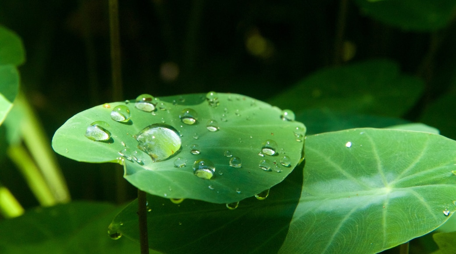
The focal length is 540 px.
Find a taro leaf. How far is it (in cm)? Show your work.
Pixel: (213, 146)
Endpoints: (52, 141), (302, 148)
Size in the image = sqrt((302 - 52)^2 + (148 - 141)^2) = 250 px
Physical size: about 8.2 cm
Depth = focal length * physical size / size in the image = 540 * 8.2 / 250 = 17.7 cm
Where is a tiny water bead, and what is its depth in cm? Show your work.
Pixel: (159, 141)
Endpoints: (136, 139), (181, 143)
Size in the image = sqrt((181 - 136)^2 + (143 - 139)^2) = 45 px
Physical size: about 1.5 cm
Depth = focal length * physical size / size in the image = 540 * 1.5 / 45 = 18.0 cm
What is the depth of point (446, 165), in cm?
18.3
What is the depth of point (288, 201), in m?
0.18
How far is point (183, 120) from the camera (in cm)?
19.7
